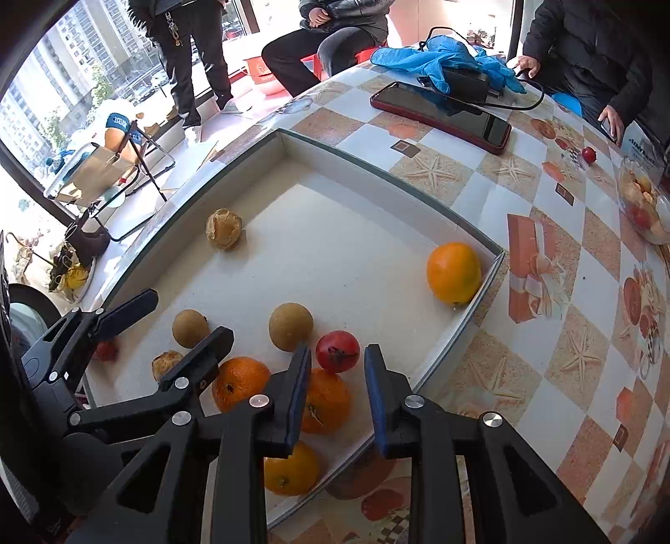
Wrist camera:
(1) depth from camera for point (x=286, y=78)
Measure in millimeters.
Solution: ~983 millimeters
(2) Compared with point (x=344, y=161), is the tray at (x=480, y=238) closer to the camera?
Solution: yes
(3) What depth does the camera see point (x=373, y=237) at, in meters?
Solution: ~0.177 meters
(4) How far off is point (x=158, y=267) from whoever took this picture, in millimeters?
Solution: ~186 millimeters
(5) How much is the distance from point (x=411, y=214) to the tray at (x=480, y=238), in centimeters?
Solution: ~5.2 centimeters
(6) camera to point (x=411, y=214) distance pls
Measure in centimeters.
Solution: ~16.7 centimeters
